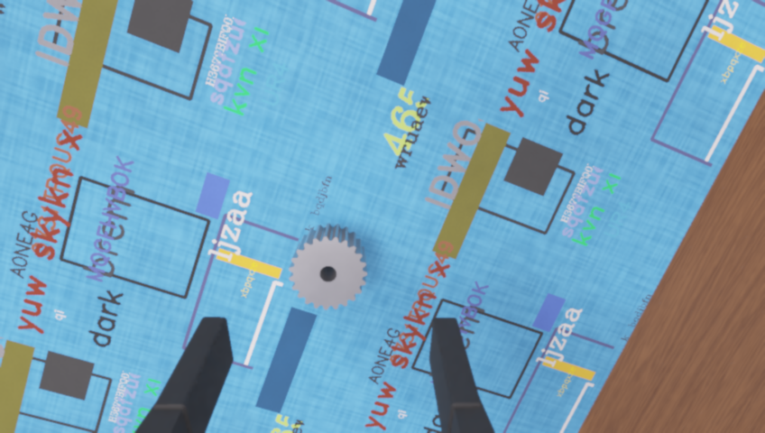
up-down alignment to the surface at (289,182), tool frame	up by 1 inch
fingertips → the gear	2 inches
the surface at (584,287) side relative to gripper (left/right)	right
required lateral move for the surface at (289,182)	left
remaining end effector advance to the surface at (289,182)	3 inches
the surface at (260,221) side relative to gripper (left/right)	left
